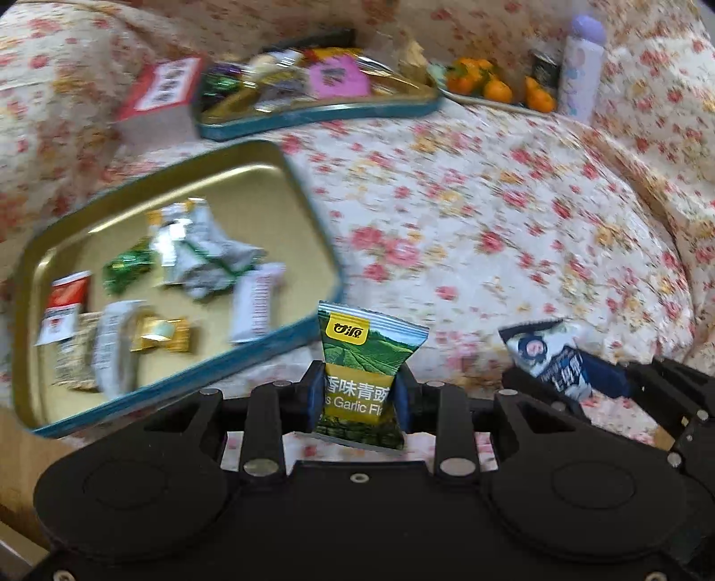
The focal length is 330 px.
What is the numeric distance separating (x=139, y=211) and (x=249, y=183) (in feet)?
0.40

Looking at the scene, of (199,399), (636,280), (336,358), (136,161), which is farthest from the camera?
(136,161)

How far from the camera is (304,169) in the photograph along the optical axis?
315 millimetres

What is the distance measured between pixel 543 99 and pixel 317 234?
1.329 feet

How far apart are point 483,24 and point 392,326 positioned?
0.51 meters

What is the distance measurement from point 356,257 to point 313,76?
244 mm

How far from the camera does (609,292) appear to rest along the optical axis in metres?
0.25

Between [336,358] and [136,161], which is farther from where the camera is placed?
[136,161]

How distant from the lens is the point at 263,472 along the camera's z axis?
5.8 cm

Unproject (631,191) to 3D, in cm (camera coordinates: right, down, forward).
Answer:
(36.5, -13.5, 32.5)

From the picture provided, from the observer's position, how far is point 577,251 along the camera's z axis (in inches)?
10.89

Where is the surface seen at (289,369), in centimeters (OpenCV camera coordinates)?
(-4.7, 5.2, 21.2)

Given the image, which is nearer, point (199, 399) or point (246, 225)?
point (199, 399)

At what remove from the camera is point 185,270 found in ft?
0.71

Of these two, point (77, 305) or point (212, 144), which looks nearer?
point (77, 305)

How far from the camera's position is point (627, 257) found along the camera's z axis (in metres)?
0.28

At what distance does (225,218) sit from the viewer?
280mm

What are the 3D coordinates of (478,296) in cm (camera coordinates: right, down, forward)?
(9.2, 0.4, 25.0)

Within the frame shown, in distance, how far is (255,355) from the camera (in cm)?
19.8

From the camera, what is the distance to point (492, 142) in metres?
0.35

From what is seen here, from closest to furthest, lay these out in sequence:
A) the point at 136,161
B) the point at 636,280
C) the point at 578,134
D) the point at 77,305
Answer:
the point at 77,305, the point at 636,280, the point at 136,161, the point at 578,134

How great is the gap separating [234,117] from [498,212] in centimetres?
30.0

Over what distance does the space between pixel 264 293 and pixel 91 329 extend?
0.15m
